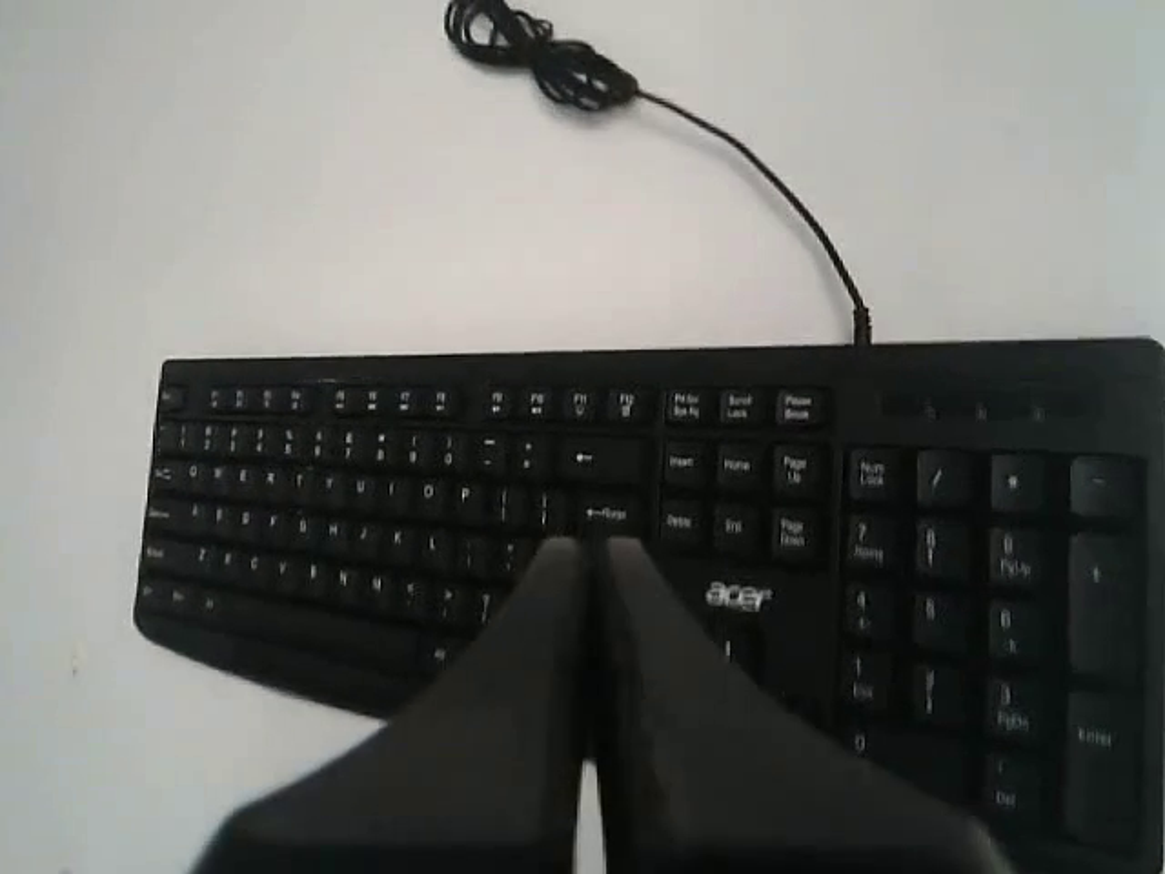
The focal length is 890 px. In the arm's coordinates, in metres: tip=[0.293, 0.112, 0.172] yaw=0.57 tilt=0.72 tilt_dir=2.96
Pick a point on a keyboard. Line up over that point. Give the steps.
Keyboard: pixel (912, 532)
Going straight down, the gripper lands at: (886, 576)
Error right in the image ≈ 0.008 m
Error up in the image ≈ 0.013 m
Image right, in the arm's axes = (cos(yaw), sin(yaw)) = (cos(0.57), sin(0.57)) = (0.842, 0.540)
Image up, in the arm's axes = (-sin(yaw), cos(yaw)) = (-0.540, 0.842)
Move = error right · image right + error up · image up = 0.008 · (0.842, 0.540) + 0.013 · (-0.540, 0.842) = (0.000, 0.015) m
Target = tip + move = (0.293, 0.112) + (0.000, 0.015) = (0.293, 0.127) m
Distance to move = √(0.000² + 0.015²) = 0.015 m
Lined up before the move (within 0.02 m)? 0.015 < 0.02, so yes
